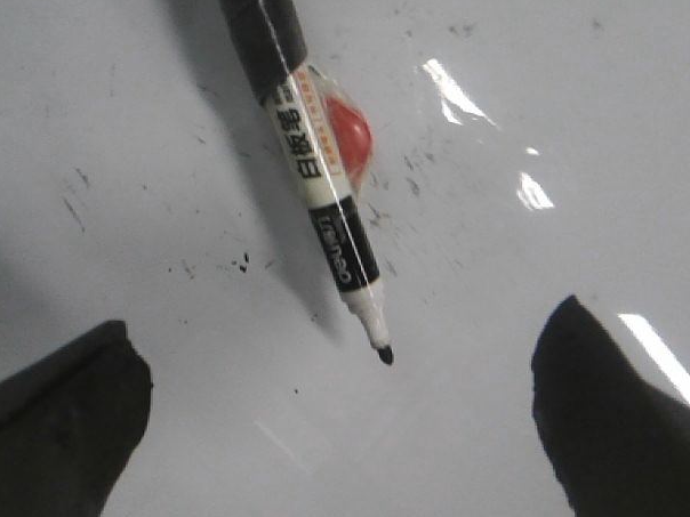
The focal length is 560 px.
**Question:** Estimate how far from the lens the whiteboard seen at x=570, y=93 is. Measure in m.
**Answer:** 0.18 meters

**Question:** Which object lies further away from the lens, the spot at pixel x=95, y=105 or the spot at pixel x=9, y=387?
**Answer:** The spot at pixel x=95, y=105

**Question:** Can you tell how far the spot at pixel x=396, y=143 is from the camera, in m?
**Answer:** 0.19 meters

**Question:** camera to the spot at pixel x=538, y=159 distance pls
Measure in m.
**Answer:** 0.19 meters

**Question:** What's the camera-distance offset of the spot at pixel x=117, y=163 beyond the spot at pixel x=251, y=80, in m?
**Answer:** 0.03 meters

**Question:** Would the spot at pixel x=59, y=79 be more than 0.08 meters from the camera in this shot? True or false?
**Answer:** True

